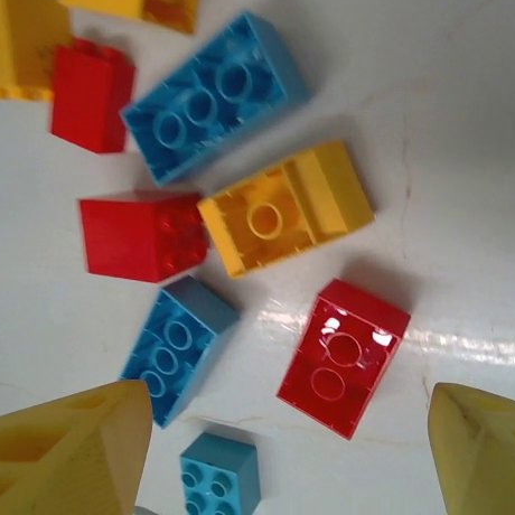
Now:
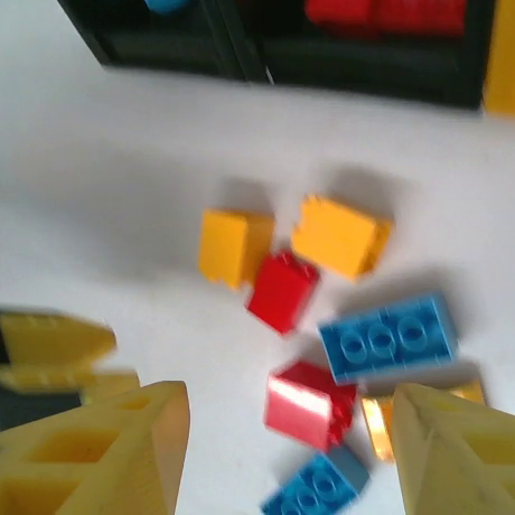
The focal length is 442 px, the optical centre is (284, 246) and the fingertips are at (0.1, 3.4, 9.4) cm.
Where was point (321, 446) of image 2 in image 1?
[154, 278]
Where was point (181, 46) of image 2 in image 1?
out of view
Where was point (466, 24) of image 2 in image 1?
out of view
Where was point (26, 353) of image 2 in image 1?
out of view
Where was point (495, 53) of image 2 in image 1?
out of view
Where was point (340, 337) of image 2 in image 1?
[153, 122]
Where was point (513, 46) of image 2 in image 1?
out of view
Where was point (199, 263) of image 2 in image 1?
out of view
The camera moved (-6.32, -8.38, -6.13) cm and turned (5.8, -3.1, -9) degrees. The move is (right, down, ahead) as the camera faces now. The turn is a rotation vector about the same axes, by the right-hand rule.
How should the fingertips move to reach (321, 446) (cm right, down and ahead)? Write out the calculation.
Match in image 1: (154, 278)
Lens distortion: small
Without the rotation = (154, 278) rotated by (-5.8, 3.1, 9) degrees = (171, 304)
Disparity in x = 171 - 321 = -150 px
Pixels from centre = 171 - 284 = -113 px
Depth = (focal length · move right - pixels from centre · move ahead) / disparity = (442 · (-6.32) - (-113) · (-6.13)) / (-150) = (-2793.44 - 692.69) / (-150) = -3486.13 / (-150) = 23.2 cm
Right of the camera = (x - centre x) · depth / focal length = (321 - 284) · 23.2 / 442 = 1.9 cm
Down from the camera = (y - centre y) · depth / focal length = (446 - 246) · 23.2 / 442 = 10.5 cm
Offset = (right, down, depth) - fingertips = (1.9, 10.5, 23.2) - (0.1, 3.4, 9.4) = (1.8, 7.1, 13.8) cm
Between the fingers? no
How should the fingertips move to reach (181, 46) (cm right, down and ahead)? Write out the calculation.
Match in image 1: out of view, so can't triangulate
Estimated depth ≈ 24.6 cm
Right of the camera = (x - centre x) · depth / focal length = (181 - 284) · 24.6 / 442 = -5.7 cm
Down from the camera = (y - centre y) · depth / focal length = (46 - 246) · 24.6 / 442 = -11.1 cm
Offset = (right, down, depth) - fingertips = (-5.7, -11.1, 24.6) - (0.1, 3.4, 9.4) = (-5.8, -14.5, 15.2) cm
Between the fingers? no
